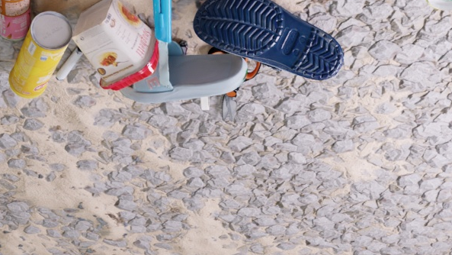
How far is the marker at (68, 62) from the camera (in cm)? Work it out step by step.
Edges: (80, 50), (57, 80)
Real size across the view: about 6.8 cm
Apparent size = sqrt((80 - 57)^2 + (80 - 50)^2) = 38 px
Focal length: about 700 px
Distance = focal length * real size / apparent size = 700 * 6.8 / 38 = 125.3 cm
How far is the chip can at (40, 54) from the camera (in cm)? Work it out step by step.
Edges: (58, 12), (21, 97)
Real size across the view: about 15.7 cm
Apparent size = sqrt((58 - 21)^2 + (97 - 12)^2) = 93 px
Distance = focal length * real size / apparent size = 700 * 15.7 / 93 = 118.2 cm
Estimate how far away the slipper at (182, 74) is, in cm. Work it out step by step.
Edges: (121, 90), (245, 76)
Real size across the view: about 21.4 cm
Apparent size = sqrt((245 - 121)^2 + (90 - 76)^2) = 125 px
Distance = focal length * real size / apparent size = 700 * 21.4 / 125 = 119.8 cm
